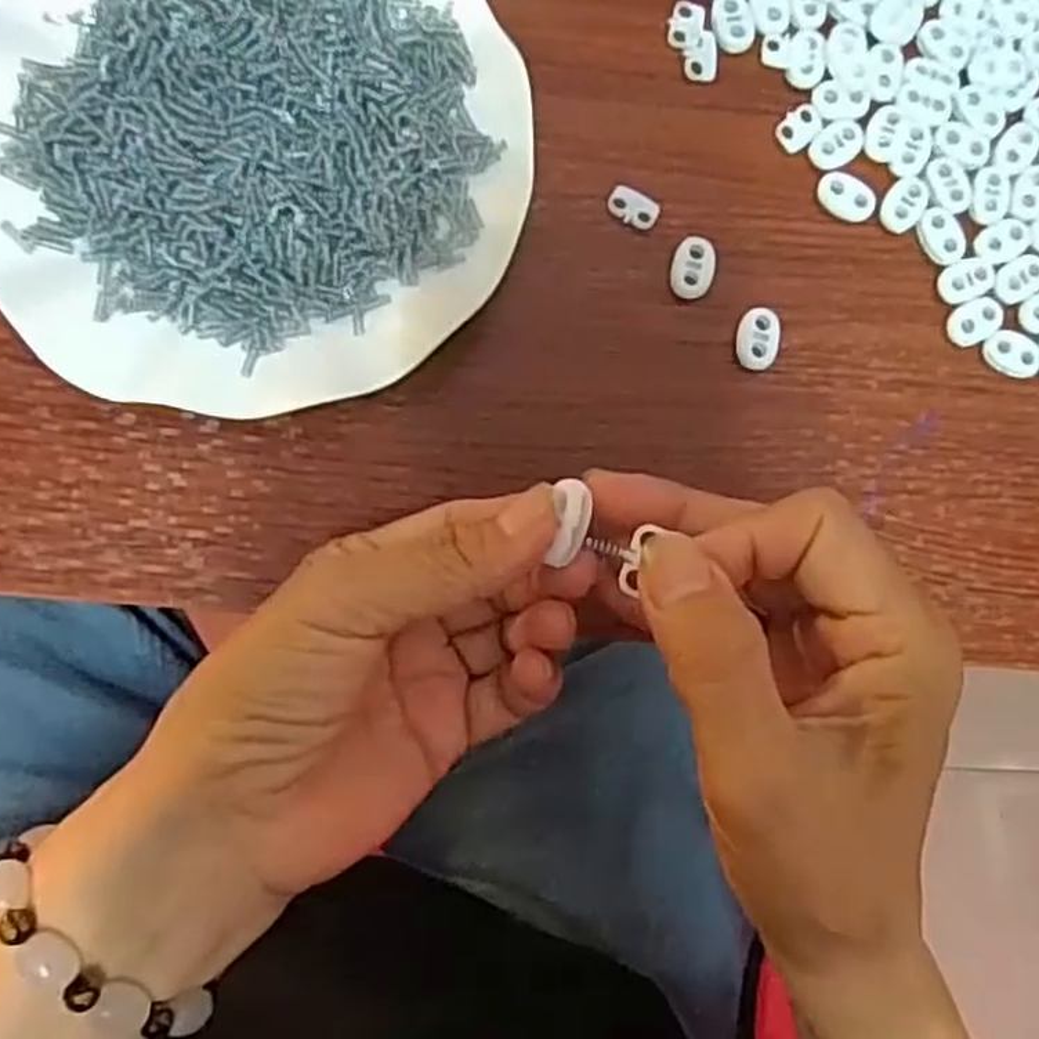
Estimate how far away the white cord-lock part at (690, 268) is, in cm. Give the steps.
Opposite edges: (693, 235), (693, 301)
True span ≈ 2.4 cm
Apparent span = 301 - 235 = 66 px
Focal length ≈ 960 px
Distance = focal length * true span / apparent span = 960 * 2.4 / 66 = 34.9 cm
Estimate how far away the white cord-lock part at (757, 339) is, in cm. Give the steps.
Opposite edges: (757, 307), (757, 371)
True span ≈ 2.4 cm
Apparent span = 371 - 307 = 64 px
Distance = focal length * true span / apparent span = 960 * 2.4 / 64 = 36.0 cm
